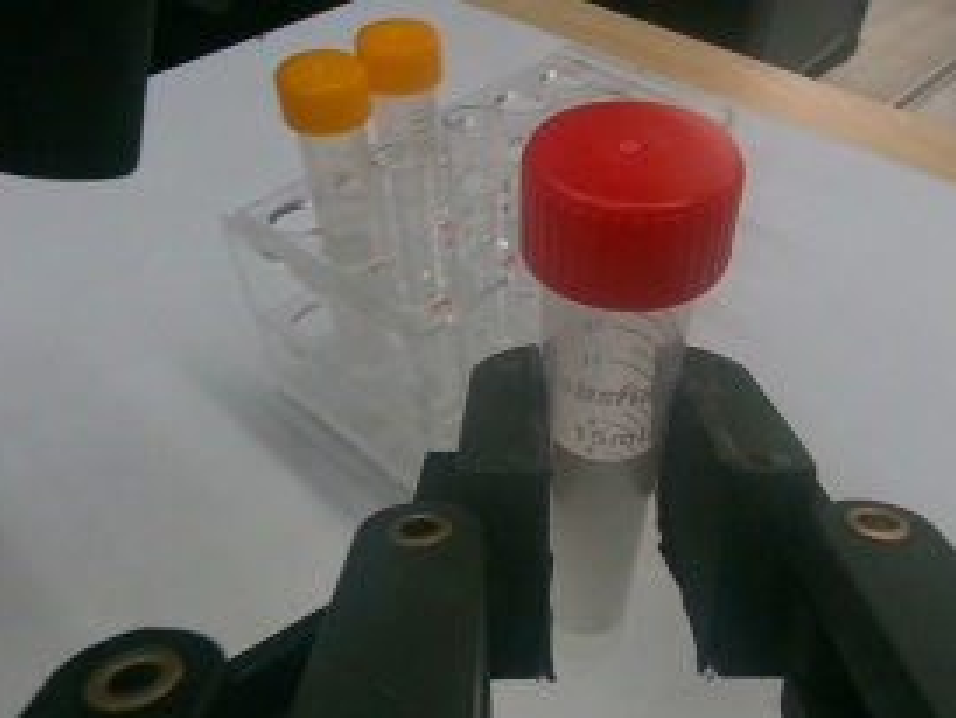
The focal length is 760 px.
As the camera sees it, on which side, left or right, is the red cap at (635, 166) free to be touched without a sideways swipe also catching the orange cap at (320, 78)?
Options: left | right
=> right
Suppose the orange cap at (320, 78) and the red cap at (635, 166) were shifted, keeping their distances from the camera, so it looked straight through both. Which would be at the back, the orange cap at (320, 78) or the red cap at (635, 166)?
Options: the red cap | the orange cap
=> the orange cap
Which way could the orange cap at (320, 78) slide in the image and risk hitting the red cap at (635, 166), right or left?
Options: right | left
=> right
